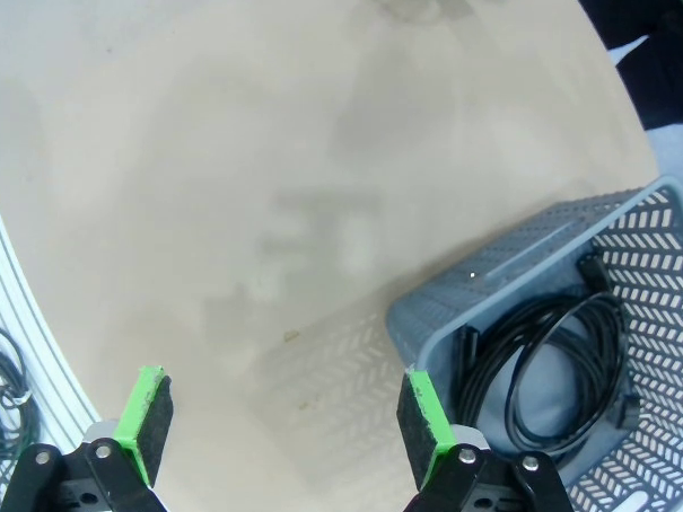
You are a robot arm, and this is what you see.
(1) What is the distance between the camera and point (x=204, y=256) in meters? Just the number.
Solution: 0.30
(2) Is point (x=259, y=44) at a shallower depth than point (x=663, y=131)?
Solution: yes
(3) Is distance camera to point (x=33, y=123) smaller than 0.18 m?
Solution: no
